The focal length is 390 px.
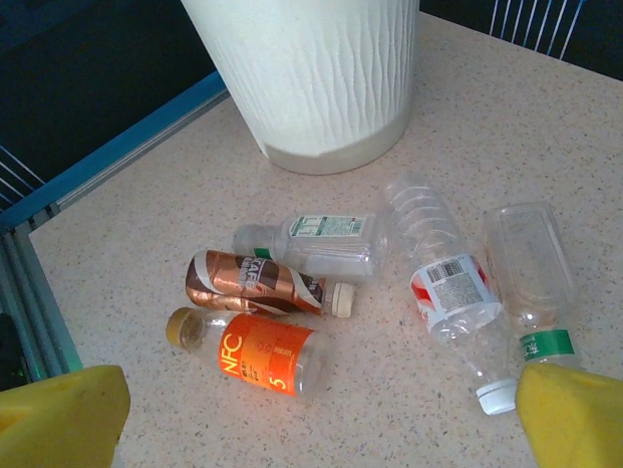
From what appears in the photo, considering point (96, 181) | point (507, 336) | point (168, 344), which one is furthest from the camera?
point (96, 181)

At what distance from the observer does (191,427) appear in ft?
1.195

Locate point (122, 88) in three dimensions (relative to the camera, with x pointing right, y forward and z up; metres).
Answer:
(-0.303, 0.631, 0.233)

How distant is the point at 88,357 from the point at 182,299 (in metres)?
0.117

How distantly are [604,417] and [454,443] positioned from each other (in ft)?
0.954

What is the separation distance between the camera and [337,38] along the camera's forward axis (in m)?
0.341

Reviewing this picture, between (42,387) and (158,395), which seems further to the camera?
(158,395)

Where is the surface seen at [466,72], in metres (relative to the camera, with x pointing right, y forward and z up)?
(0.220, 0.551, 0.227)

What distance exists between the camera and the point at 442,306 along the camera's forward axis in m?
0.317

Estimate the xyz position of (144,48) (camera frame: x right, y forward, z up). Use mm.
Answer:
(-262, 618, 291)

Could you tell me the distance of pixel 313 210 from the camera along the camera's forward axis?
1.558 ft

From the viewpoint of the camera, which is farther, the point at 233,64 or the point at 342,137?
the point at 342,137

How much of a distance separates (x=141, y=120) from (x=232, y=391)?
51.1 cm

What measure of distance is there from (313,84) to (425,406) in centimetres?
31.1

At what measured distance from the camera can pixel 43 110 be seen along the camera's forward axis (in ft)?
1.904

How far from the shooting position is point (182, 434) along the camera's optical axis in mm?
362

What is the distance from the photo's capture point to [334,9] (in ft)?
1.043

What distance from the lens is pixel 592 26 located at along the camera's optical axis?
0.474 meters

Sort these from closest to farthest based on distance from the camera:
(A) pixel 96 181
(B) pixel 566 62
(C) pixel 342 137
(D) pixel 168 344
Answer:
(D) pixel 168 344
(C) pixel 342 137
(B) pixel 566 62
(A) pixel 96 181

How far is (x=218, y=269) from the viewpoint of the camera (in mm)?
382

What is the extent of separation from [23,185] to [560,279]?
0.736m

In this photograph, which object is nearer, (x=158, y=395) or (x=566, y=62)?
(x=158, y=395)

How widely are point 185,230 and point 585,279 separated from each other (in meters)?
0.443
